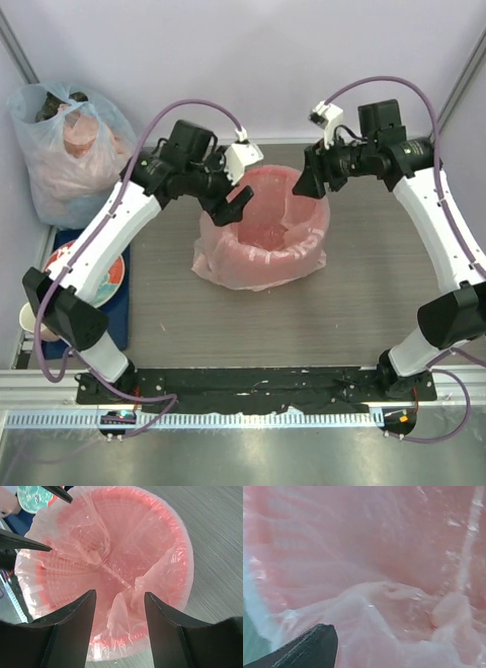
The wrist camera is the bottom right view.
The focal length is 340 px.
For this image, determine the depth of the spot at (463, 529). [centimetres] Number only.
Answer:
33
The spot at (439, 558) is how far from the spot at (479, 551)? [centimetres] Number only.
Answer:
4
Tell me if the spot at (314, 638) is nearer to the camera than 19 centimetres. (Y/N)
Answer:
Y
